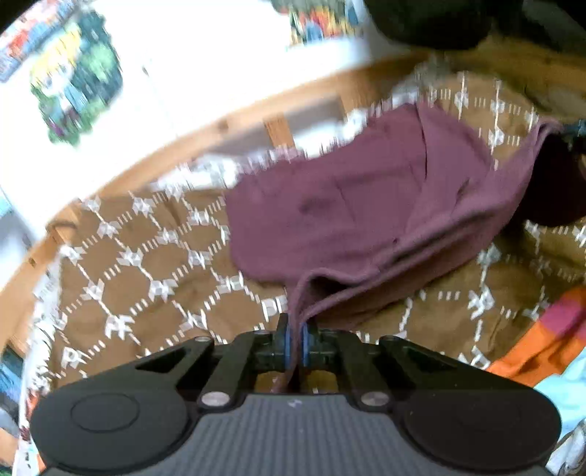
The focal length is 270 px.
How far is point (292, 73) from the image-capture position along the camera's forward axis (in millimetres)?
546

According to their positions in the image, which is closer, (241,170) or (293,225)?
(293,225)

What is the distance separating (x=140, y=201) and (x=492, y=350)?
50.8 cm

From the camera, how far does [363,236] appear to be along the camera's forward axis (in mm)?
328

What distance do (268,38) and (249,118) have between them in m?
0.223

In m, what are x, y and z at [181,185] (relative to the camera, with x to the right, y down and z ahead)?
(-0.216, -0.131, 0.472)

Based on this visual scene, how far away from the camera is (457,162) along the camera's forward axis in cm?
34.4

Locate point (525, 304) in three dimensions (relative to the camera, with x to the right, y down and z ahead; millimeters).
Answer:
(224, 49, 191)

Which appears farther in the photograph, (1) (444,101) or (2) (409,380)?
(1) (444,101)

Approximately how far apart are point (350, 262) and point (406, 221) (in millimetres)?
92

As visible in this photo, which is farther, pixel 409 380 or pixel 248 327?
pixel 248 327

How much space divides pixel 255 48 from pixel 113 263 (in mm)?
545

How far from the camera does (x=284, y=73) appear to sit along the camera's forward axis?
21.25 inches

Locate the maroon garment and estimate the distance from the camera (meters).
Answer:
[329, 220], 0.363 meters

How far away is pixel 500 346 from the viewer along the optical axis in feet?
0.584

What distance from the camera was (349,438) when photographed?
4.6cm

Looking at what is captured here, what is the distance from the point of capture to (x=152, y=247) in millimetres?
350

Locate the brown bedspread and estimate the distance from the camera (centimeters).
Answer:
(139,264), 32.0 centimeters

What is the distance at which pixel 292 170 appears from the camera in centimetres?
45.9
